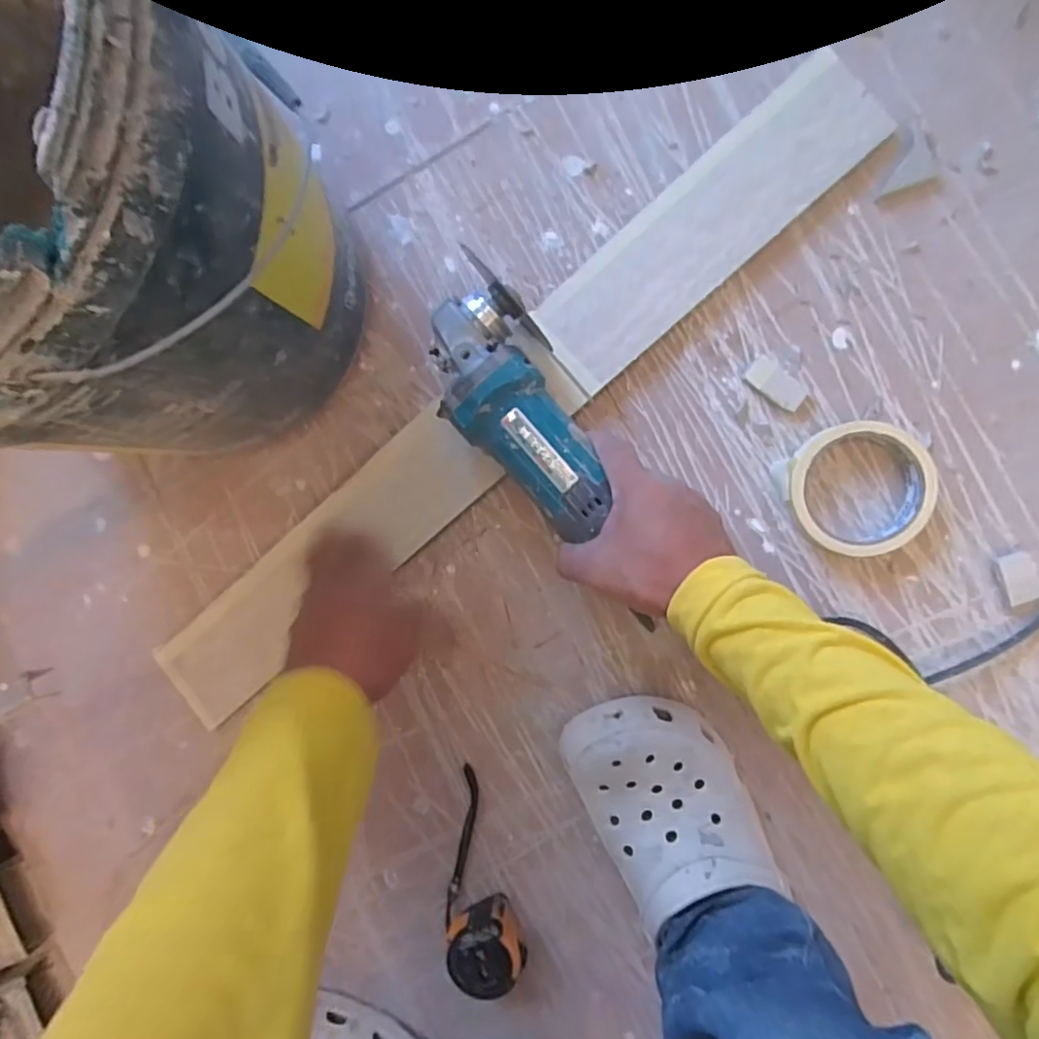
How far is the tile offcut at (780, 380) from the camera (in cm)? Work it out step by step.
Opposite edges: (751, 362), (801, 406)
Physical span: about 5.0 cm
Apparent span = sqrt((801 - 751)^2 + (406 - 362)^2) = 67 px
Focal length: about 630 px
Depth = focal length * physical span / apparent span = 630 * 5.0 / 67 = 47.0 cm
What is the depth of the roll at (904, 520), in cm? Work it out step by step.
Opposite edges: (782, 489), (939, 489)
Physical span: about 11.4 cm
Apparent span = 939 - 782 = 157 px
Depth = focal length * physical span / apparent span = 630 * 11.4 / 157 = 45.7 cm
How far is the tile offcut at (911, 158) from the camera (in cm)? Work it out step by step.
Opposite edges: (915, 123), (881, 202)
Physical span: about 6.2 cm
Apparent span = sqrt((915 - 881)^2 + (202 - 123)^2) = 86 px
Depth = focal length * physical span / apparent span = 630 * 6.2 / 86 = 45.4 cm
